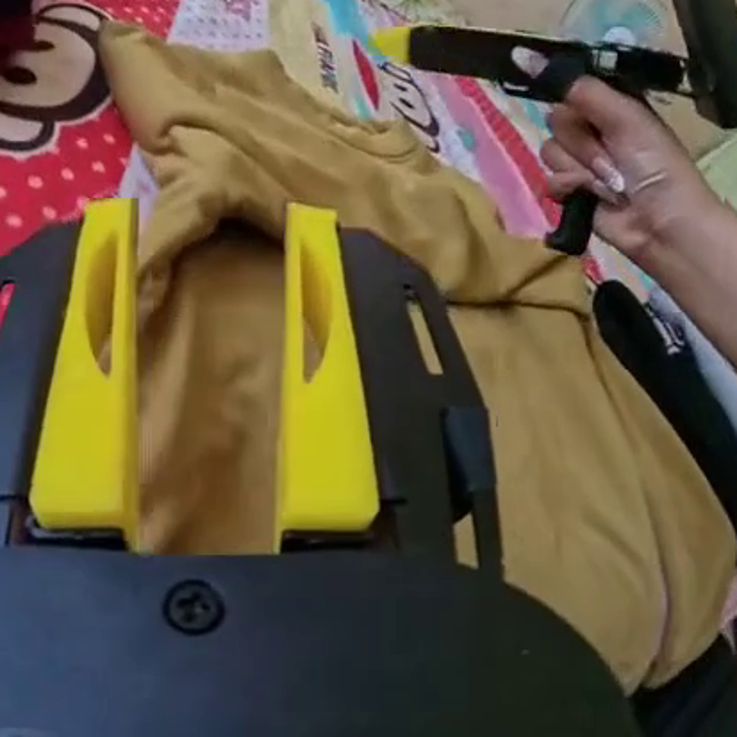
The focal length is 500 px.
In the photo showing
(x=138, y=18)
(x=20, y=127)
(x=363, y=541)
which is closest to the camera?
(x=363, y=541)

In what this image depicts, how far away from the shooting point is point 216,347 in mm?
255

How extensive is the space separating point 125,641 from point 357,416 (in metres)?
0.05

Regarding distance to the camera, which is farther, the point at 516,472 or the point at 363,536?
the point at 516,472

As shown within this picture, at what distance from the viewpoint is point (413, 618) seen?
2.36 inches

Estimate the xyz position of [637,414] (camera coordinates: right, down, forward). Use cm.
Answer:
(30.0, 6.6, 54.6)

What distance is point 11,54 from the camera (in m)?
0.26

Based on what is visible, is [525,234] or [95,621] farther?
[525,234]

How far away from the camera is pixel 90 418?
7.0 cm

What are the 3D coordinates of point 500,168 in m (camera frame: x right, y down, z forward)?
(0.228, -0.307, 0.782)

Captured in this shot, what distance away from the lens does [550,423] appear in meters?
0.45

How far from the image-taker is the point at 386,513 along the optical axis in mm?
77

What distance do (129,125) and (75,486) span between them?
318mm

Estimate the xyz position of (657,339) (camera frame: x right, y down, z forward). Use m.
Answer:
(0.388, -0.014, 0.644)

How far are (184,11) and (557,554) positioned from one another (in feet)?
2.01

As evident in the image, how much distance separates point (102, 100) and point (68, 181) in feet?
0.33

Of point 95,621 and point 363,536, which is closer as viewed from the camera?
point 95,621

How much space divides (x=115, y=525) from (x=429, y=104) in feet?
2.71

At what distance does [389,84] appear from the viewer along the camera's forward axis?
0.68 m

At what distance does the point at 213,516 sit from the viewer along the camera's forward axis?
0.22 m

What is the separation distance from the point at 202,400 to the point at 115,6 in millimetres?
406

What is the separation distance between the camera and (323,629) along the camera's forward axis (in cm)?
5.6

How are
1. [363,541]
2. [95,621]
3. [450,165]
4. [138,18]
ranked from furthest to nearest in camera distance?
[450,165]
[138,18]
[363,541]
[95,621]
